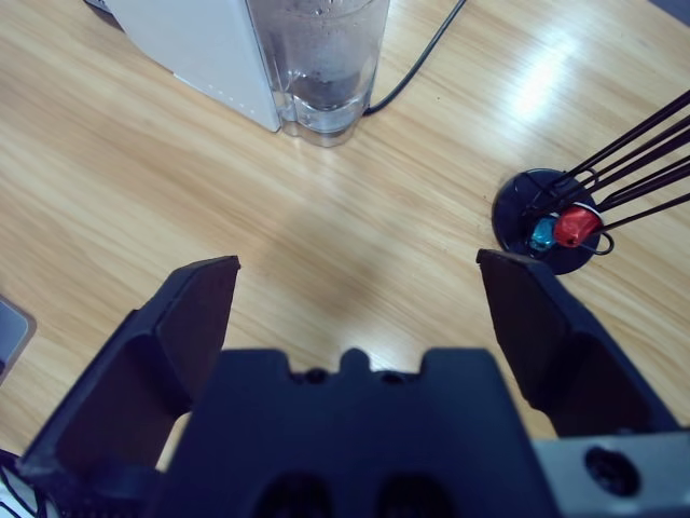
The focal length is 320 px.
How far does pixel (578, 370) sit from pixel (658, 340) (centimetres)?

35.7

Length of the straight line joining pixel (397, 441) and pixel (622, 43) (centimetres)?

54.5

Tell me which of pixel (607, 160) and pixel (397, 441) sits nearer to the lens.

pixel (397, 441)

